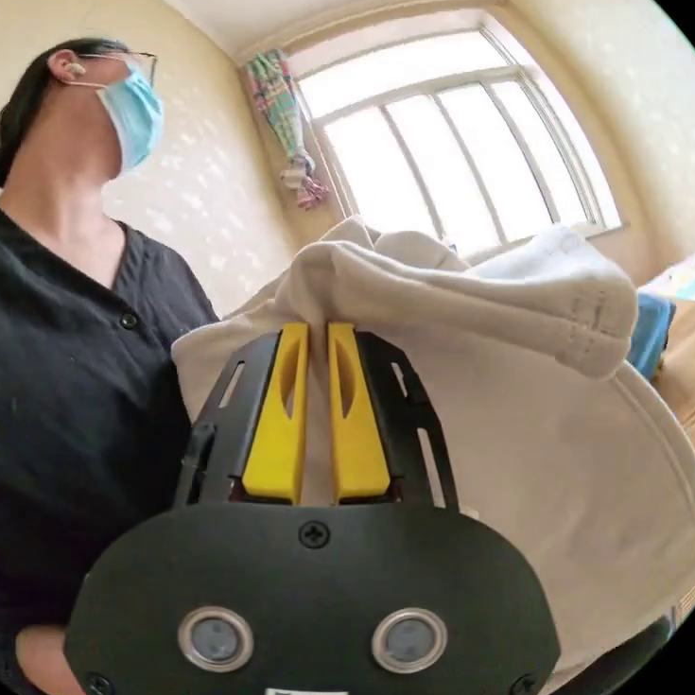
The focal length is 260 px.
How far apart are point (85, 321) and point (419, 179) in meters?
2.24

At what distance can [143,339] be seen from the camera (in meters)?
0.21

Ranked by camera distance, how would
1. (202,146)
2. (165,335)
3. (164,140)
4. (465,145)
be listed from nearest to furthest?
(165,335) < (164,140) < (202,146) < (465,145)

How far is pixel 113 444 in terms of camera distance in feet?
0.47

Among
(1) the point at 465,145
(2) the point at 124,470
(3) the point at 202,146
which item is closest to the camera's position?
(2) the point at 124,470

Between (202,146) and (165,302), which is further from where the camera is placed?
(202,146)

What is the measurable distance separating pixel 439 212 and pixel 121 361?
2.16m

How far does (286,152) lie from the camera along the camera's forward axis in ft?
5.19

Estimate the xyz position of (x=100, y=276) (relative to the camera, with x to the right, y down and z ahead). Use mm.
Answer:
(-266, -75, 199)

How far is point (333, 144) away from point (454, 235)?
128.0 cm

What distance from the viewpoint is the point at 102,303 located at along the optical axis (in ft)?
0.59

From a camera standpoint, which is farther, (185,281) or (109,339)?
(185,281)

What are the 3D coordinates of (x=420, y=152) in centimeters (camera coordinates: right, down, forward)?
(63.9, -154.1, 175.1)

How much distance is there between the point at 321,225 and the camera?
1.78 metres

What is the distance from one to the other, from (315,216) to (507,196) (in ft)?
5.04

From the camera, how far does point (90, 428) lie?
0.423 ft

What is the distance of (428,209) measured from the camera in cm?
182.8

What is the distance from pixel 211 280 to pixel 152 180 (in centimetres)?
42.5

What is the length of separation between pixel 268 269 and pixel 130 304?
3.822 ft

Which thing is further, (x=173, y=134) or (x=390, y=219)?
(x=390, y=219)

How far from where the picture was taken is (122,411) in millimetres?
159

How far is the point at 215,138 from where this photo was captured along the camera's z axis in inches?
39.80

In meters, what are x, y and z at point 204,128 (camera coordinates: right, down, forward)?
(-0.701, -1.135, 0.932)
